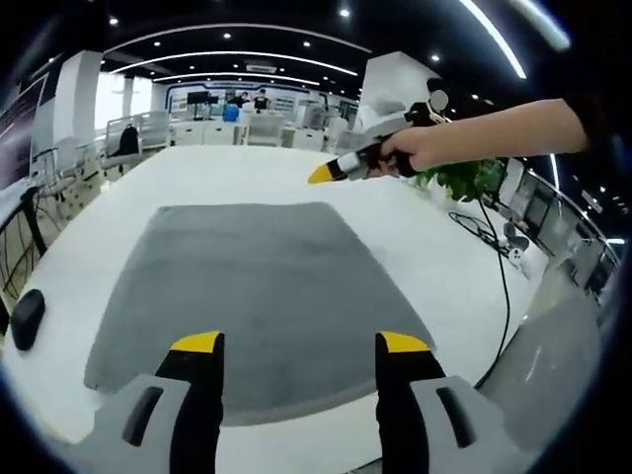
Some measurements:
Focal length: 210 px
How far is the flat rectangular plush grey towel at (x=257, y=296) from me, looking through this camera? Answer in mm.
222 millimetres

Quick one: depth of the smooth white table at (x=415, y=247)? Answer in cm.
39 centimetres

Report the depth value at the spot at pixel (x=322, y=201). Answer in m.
0.49 metres

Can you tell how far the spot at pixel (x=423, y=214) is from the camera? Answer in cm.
58 centimetres

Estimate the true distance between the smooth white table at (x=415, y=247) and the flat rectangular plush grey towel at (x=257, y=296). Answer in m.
0.33 metres

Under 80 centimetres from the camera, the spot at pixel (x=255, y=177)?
Yes

